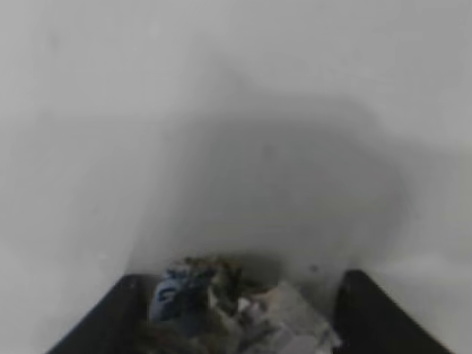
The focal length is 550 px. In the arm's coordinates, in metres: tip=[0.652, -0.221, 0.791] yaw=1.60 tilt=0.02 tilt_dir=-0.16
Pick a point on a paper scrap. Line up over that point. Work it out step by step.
Paper scrap: at (236, 347)
Going straight down, the gripper lands at: (238, 290)
Error right in the picture ~ -0.001 m
Error up in the picture ~ 0.005 m, after correcting for the viewing angle (in raw pixels, the point is below the landing spot)
Picture right, in the arm's axes = (cos(yaw), sin(yaw)) = (cos(1.60), sin(1.60)) = (-0.029, 1.000)
Picture up, in the arm's axes = (-sin(yaw), cos(yaw)) = (-1.000, -0.029)
Move = error right * picture right + error up * picture up = -0.001 * (-0.029, 1.000) + 0.005 * (-1.000, -0.029) = (-0.005, -0.001) m
Goal = tip + move = (0.652, -0.221) + (-0.005, -0.001) = (0.647, -0.222) m
Length of the move = sqrt((-0.005)**2 + (-0.001)**2) = 0.005 m
Lined up before moving (within 0.02 m)? 0.005 < 0.02, so yes
